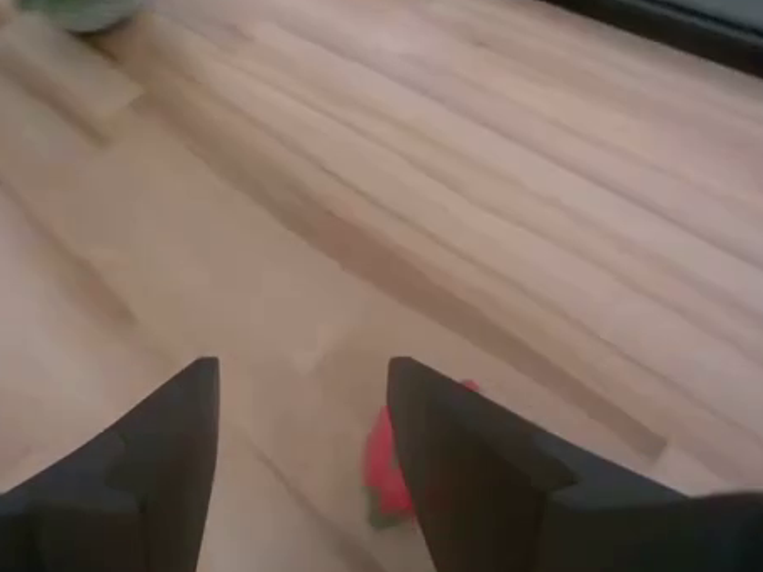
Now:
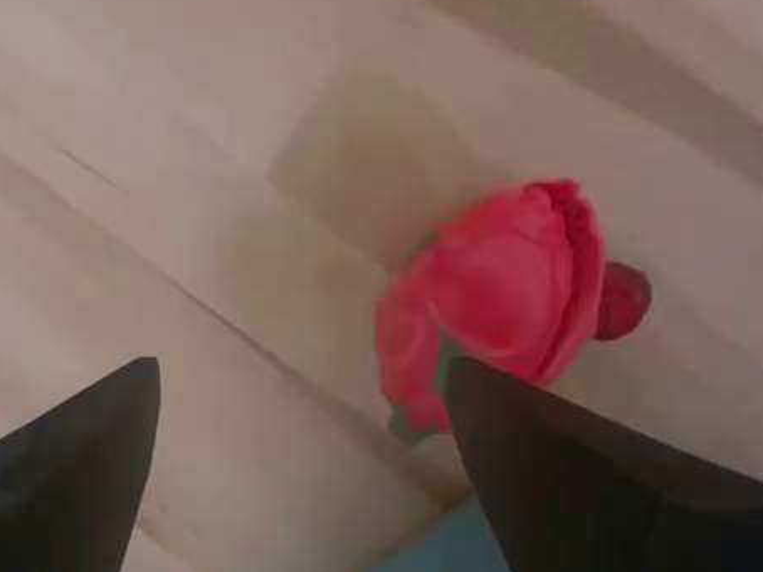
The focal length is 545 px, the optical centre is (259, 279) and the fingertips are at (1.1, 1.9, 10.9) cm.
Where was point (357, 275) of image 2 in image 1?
[352, 429]
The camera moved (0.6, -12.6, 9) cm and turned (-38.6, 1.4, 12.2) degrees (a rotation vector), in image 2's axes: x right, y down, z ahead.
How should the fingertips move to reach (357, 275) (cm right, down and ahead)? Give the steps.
Match in image 1: (352, 429)
Lens distortion: small
Corrected for the turn = (352, 429) rotated by (38.6, -1.4, -12.2) degrees = (332, 24)
Parallax in y = 24 - 275 = -251 px
Pixels from centre = 24 - 279 = -255 px
Depth = (focal length * move down - pixels from centre * move ahead) / parallax = (545 * (-12.6) - (-255) * 9) / (-251) = (-6867 - (-2295)) / (-251) = -4572 / (-251) = 18.2 cm
Right of the camera = (x - centre x) * depth / focal length = (357 - 259) * 18.2 / 545 = 3.3 cm
Down from the camera = (y - centre y) * depth / focal length = (275 - 279) * 18.2 / 545 = -0.1 cm
Offset = (right, down, depth) - fingertips = (3.3, -0.1, 18.2) - (1.1, 1.9, 10.9) = (2.2, -2.0, 7.3) cm
If I closed now, would that point be between the fingertips? no
